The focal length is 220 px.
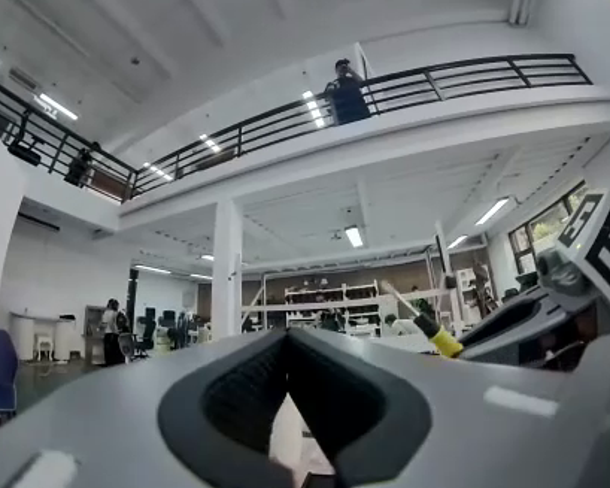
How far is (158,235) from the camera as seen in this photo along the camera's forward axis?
14.026 ft

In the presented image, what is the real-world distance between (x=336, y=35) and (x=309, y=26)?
655 mm

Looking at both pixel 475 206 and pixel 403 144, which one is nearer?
pixel 403 144

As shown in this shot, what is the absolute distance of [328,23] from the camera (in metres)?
3.024

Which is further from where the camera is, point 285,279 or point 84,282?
point 285,279

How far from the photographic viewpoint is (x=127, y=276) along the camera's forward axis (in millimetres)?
4728

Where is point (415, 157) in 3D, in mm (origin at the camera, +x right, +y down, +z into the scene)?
(1120, -848, 2047)

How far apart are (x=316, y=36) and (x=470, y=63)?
2.630 metres

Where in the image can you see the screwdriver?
(440, 339)

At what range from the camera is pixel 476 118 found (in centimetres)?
181.3

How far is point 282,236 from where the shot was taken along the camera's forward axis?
489.3 cm

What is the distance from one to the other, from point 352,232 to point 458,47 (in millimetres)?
3859

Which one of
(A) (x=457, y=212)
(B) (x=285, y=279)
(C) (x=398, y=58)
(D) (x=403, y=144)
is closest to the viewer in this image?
(D) (x=403, y=144)

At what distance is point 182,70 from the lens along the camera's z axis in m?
3.889

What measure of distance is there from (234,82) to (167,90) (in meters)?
2.195

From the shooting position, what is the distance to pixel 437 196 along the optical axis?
3.519 metres

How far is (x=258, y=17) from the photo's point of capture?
10.089 ft

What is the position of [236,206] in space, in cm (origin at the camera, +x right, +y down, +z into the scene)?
(-82.7, -44.5, 260.4)
